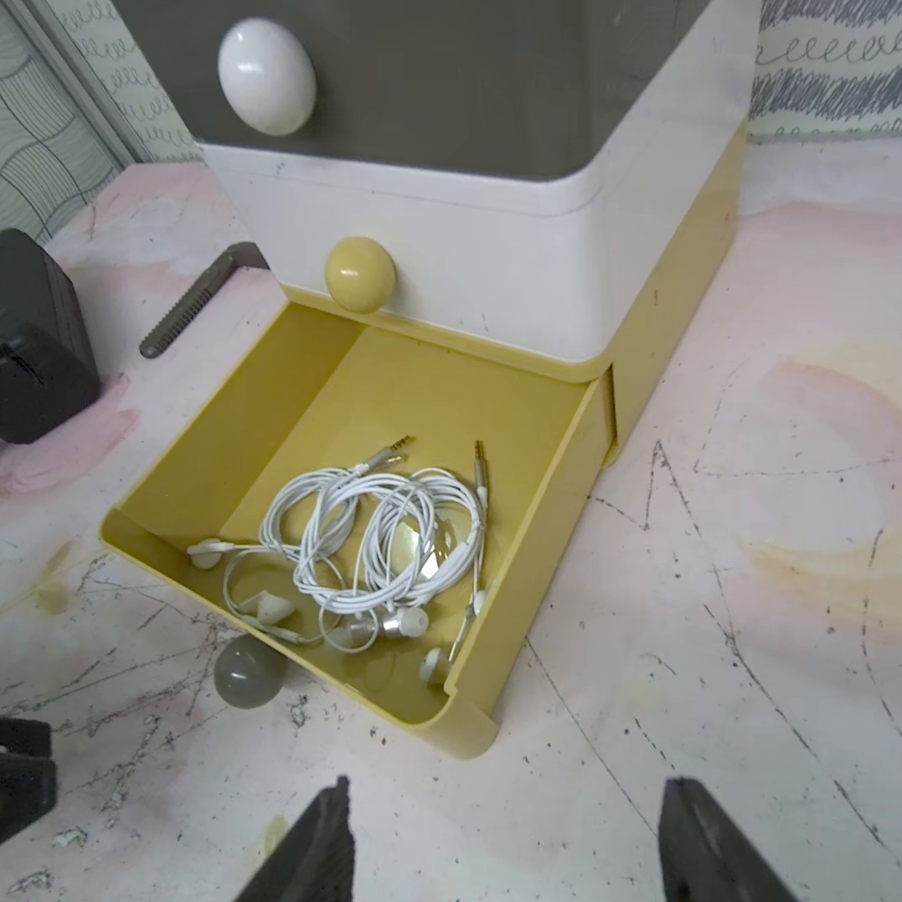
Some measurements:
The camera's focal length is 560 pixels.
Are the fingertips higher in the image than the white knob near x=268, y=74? no
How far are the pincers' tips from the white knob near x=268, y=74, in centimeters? 19.9 cm
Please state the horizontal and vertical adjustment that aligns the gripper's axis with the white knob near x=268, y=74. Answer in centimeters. left 7.4 cm; up 11.7 cm
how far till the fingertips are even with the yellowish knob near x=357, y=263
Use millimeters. 177 mm
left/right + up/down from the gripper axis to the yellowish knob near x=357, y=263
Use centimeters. left 6.1 cm; up 6.3 cm
